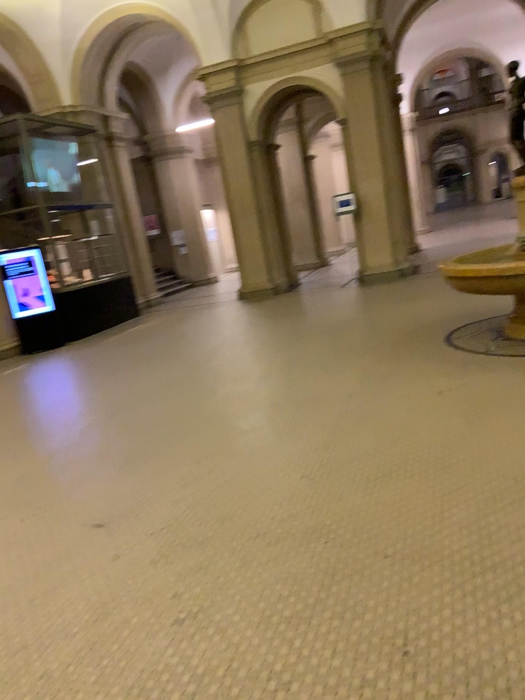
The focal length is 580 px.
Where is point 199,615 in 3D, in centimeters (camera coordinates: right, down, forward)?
(-24, 108, 230)

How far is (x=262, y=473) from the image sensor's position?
3.53 metres

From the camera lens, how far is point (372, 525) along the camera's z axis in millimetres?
2727

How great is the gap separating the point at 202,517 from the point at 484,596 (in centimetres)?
149

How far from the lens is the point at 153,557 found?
2770 mm

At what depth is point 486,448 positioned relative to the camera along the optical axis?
3.32m

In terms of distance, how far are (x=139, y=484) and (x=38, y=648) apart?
1428 millimetres

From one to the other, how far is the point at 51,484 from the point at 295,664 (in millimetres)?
2480

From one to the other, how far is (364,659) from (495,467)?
1510 mm

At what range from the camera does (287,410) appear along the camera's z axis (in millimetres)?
4605

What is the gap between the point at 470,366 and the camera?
483cm

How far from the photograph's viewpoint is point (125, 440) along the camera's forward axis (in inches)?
179

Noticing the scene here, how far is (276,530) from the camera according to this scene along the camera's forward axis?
2.83 metres

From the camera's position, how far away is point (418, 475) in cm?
313

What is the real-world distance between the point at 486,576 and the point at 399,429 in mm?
1651

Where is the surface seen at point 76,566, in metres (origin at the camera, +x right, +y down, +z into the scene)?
(-0.90, 1.09, 2.83)

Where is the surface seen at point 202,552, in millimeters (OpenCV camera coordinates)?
(-278, 992, 2742)
